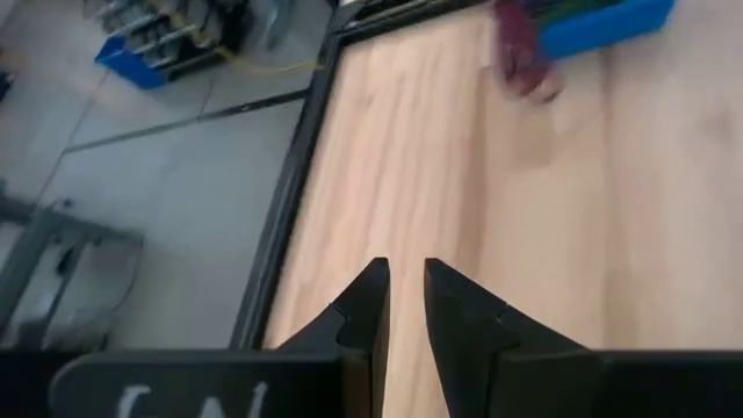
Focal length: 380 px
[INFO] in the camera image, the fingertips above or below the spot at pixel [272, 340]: above
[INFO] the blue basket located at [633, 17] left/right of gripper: right
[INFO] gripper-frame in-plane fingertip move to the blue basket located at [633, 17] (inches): right 9.5, up 4.3
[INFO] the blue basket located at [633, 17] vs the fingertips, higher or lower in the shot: higher
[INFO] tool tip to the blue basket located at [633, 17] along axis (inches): 12.2
